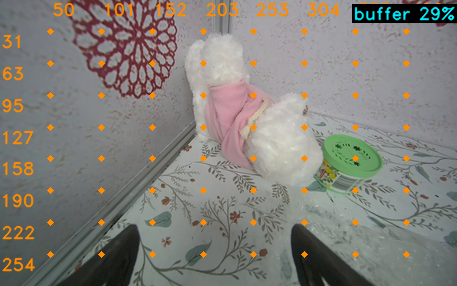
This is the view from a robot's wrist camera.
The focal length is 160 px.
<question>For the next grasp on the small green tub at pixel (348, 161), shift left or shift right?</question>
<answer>right</answer>
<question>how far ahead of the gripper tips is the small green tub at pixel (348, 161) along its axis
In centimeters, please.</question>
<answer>10.7 cm</answer>
